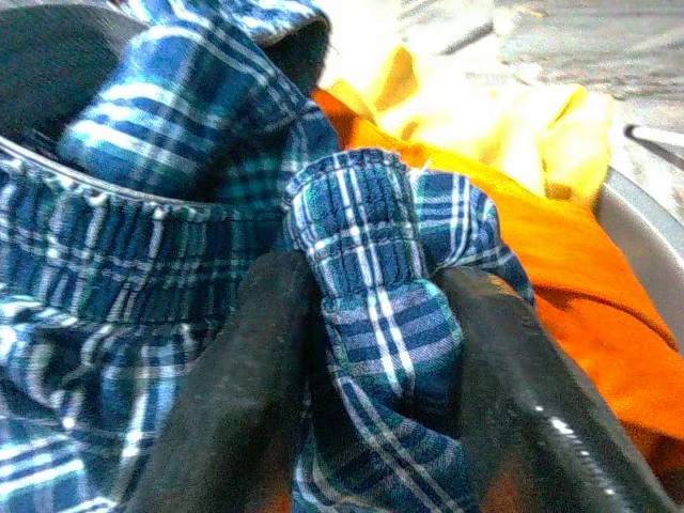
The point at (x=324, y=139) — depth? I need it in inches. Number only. 4.5
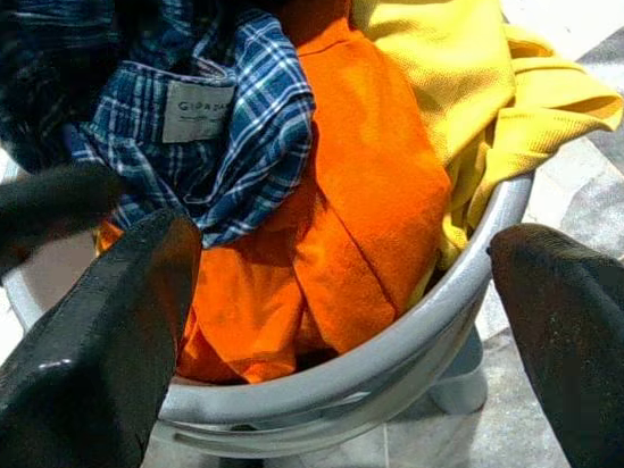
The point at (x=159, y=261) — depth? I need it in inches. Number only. 3.1
